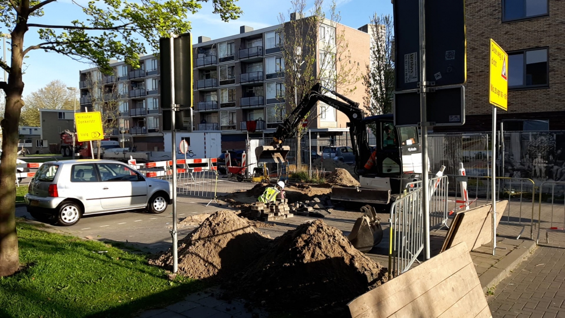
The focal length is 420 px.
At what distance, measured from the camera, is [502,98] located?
729 cm

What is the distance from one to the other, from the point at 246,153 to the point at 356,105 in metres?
10.8

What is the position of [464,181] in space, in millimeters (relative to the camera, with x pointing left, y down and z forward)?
(-4336, 539, 10078)

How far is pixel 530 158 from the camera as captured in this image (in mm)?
16781

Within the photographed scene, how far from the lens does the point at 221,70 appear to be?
5528cm

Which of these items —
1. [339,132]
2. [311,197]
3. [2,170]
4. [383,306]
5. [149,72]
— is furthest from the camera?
[149,72]

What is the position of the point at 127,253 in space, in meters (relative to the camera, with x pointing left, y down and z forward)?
(2.62, 1.61, 7.17)

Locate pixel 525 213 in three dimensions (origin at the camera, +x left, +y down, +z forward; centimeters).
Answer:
(-706, 159, 1228)

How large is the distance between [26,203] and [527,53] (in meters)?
21.9

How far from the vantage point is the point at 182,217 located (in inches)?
451

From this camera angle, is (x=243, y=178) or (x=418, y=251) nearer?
(x=418, y=251)

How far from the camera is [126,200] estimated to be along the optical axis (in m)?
11.4

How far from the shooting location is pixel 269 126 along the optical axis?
50.7 meters

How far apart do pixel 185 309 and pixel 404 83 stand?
11.6ft

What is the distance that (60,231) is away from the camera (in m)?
9.31

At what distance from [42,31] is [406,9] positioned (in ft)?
21.9

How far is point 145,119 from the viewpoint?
217 ft

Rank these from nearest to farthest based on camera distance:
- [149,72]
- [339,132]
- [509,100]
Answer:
[509,100] → [339,132] → [149,72]

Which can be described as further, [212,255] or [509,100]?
[509,100]

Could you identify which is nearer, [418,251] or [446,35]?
[446,35]

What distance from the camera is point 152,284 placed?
5.61 m

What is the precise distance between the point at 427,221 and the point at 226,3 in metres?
5.91

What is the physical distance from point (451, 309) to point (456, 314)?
3.4 inches
